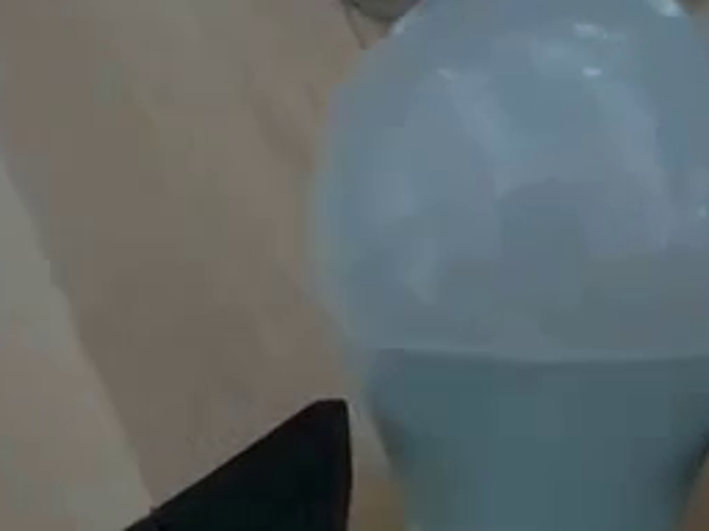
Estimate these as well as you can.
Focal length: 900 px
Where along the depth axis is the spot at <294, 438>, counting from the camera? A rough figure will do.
9cm.
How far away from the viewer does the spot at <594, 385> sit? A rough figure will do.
9cm from the camera.
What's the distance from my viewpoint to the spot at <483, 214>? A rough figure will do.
Depth: 9cm.
